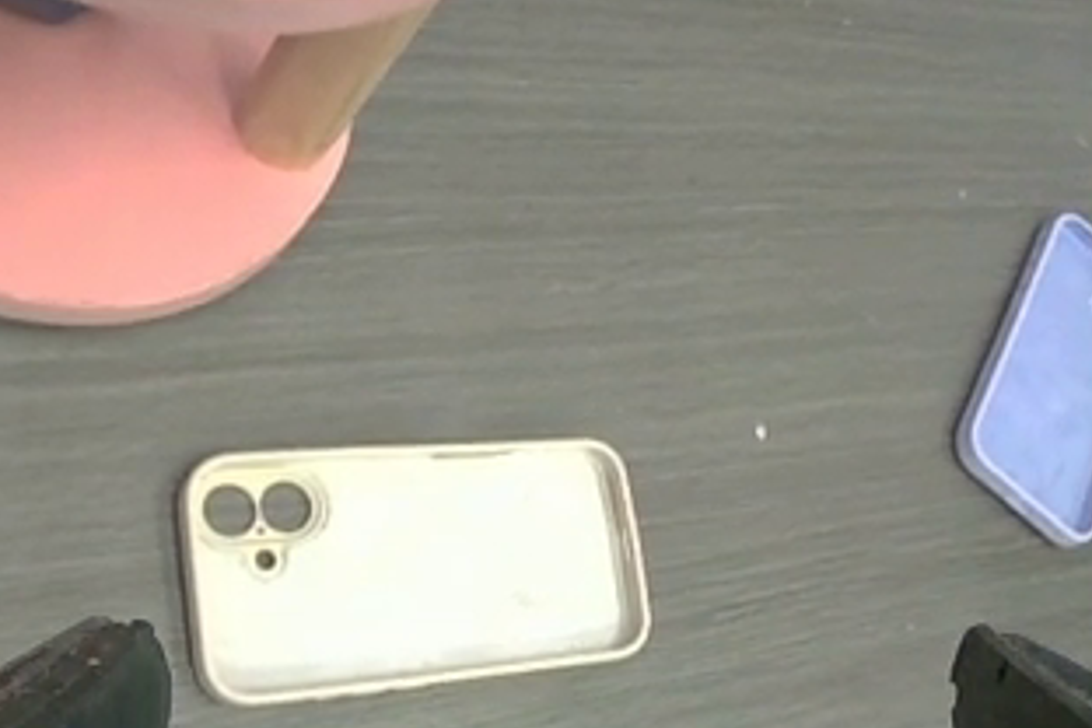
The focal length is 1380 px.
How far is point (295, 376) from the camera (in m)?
0.435
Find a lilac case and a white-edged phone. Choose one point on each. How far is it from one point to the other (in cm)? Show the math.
Lilac case: pixel (1055, 404), depth ≈ 59.8 cm
White-edged phone: pixel (439, 561), depth ≈ 44.2 cm
Gap in the image plane ≈ 25.8 cm
Depth gap = 59.8 - 44.2 = 15.6 cm
Distance = √(gap in the image plane² + depth gap²) = √(25.8² + 15.6²) = 30.1 cm
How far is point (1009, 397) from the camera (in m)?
0.586
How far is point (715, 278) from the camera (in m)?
0.526
